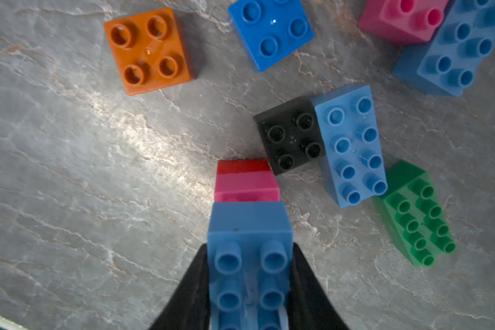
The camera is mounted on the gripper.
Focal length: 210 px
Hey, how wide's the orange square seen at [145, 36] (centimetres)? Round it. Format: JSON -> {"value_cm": 3}
